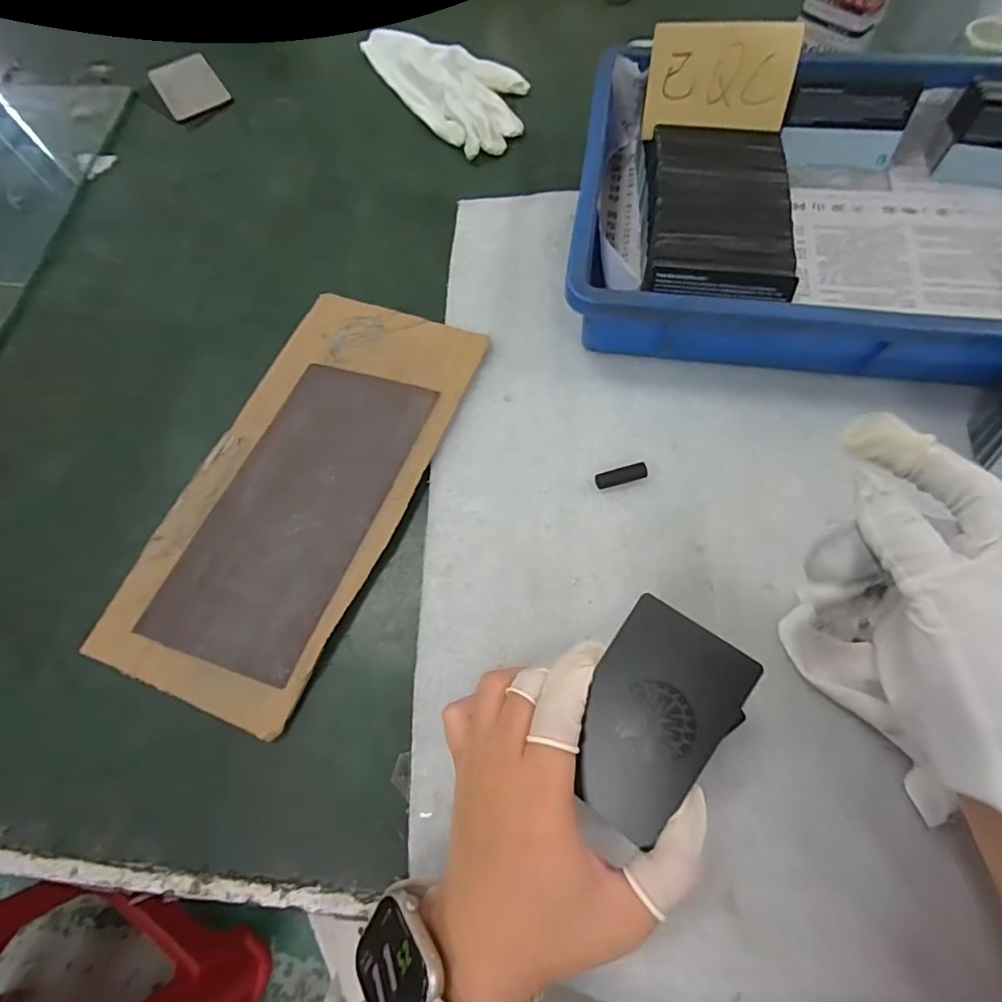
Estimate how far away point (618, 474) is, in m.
0.31
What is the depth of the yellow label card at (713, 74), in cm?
34.7
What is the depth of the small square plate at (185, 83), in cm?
50.1
